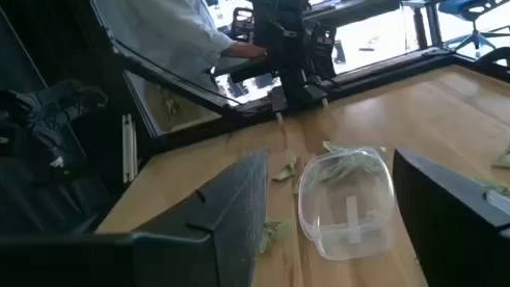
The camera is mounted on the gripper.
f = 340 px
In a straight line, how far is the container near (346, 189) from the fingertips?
~33.1 centimeters
